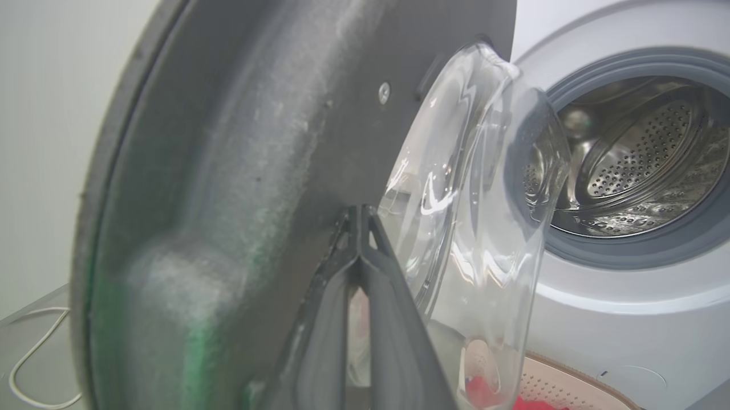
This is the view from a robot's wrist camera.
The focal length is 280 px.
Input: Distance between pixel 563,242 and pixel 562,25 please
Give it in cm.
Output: 34.6 cm
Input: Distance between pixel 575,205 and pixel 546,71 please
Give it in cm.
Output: 24.5 cm
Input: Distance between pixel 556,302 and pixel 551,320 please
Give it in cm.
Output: 5.0 cm
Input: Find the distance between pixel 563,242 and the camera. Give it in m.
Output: 0.483 m
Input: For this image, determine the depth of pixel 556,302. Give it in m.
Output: 0.506 m
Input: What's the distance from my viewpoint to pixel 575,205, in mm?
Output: 483 mm
